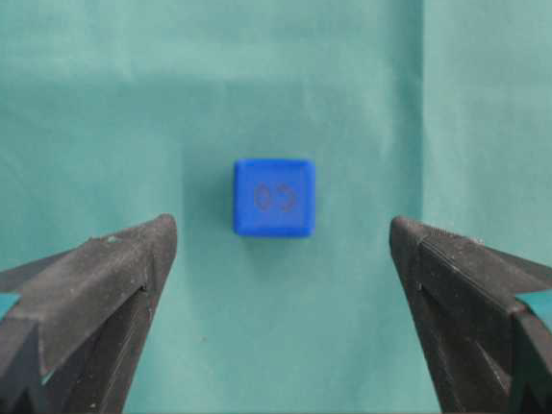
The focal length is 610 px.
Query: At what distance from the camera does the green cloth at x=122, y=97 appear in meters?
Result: 0.342 m.
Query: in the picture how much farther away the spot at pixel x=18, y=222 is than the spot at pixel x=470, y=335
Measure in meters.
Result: 0.223 m.
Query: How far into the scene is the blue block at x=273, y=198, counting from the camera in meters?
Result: 0.301 m.
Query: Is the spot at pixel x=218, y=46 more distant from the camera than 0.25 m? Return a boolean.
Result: True
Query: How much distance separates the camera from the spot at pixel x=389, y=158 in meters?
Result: 0.345 m.
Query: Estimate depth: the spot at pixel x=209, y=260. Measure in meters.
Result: 0.342 m.
